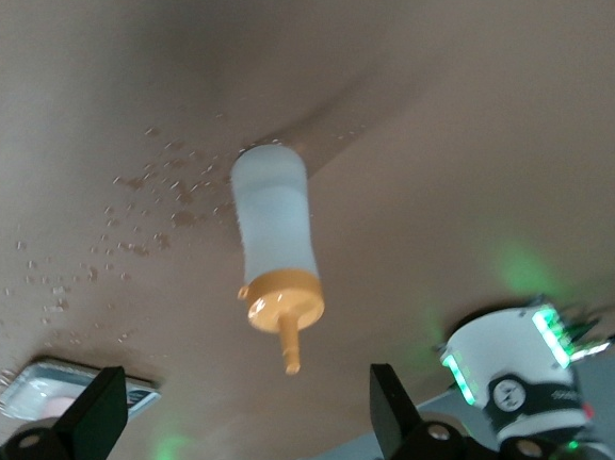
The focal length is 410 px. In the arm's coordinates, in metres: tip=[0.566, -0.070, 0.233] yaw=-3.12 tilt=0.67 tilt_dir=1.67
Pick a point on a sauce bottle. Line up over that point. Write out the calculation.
Sauce bottle: at (274, 239)
Spot straight below the gripper: (241, 87)
Offset right in the image ≈ 0.019 m
Offset up in the image ≈ -0.069 m
Image right, in the arm's axes = (cos(yaw), sin(yaw)) = (cos(-3.12), sin(-3.12)) = (-1.000, -0.022)
Image up, in the arm's axes = (-sin(yaw), cos(yaw)) = (0.022, -1.000)
Move = offset right × image right + offset up × image up = 0.019 × (-1.000, -0.022) + (-0.069) × (0.022, -1.000) = (-0.021, 0.069) m
Target = tip + move = (0.566, -0.070) + (-0.021, 0.069) = (0.545, -0.001) m
Distance to move = √((-0.021)² + 0.069²) = 0.072 m
Lined up before moving (within 0.02 m)? 0.072 ≥ 0.02, so no
